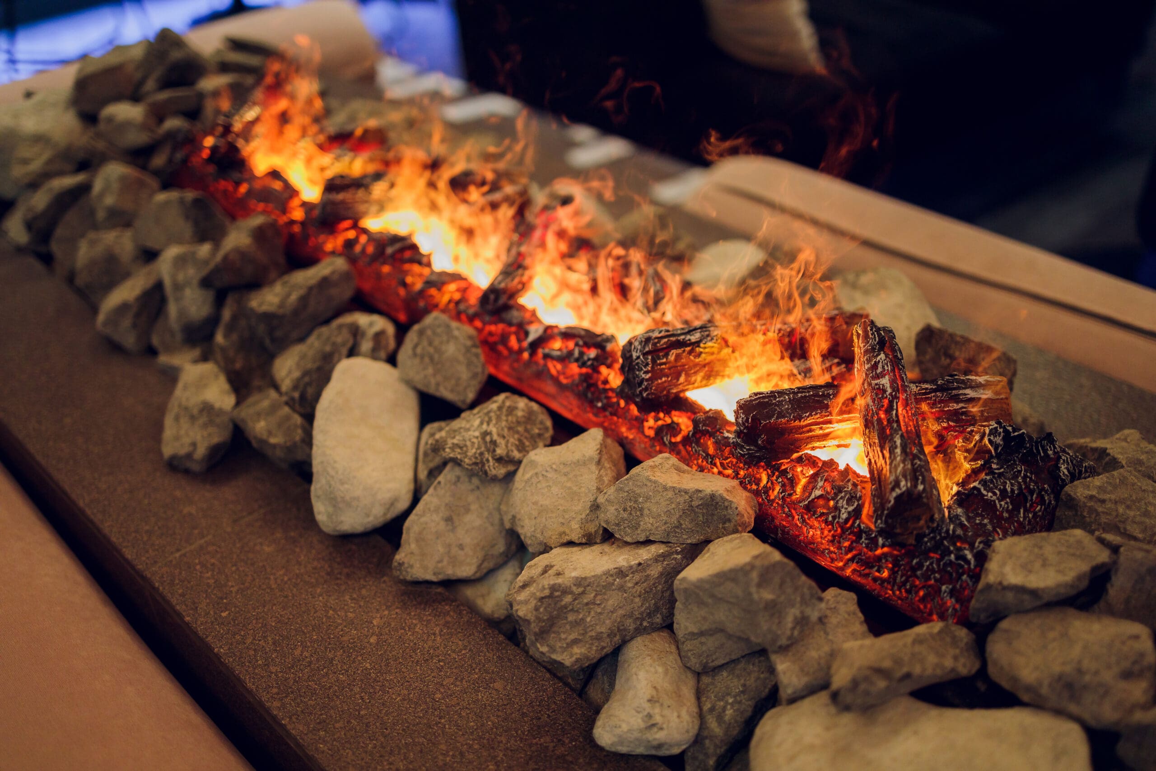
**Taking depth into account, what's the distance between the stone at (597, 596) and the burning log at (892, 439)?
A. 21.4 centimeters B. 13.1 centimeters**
A

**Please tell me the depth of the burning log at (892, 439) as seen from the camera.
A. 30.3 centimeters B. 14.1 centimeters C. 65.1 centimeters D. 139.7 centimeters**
C

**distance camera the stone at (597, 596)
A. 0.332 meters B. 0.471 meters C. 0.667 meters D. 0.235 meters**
C

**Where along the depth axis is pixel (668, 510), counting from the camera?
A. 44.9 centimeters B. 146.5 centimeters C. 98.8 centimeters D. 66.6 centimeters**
D

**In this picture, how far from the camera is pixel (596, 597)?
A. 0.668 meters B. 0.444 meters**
A

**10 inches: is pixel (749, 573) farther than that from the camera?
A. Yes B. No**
A

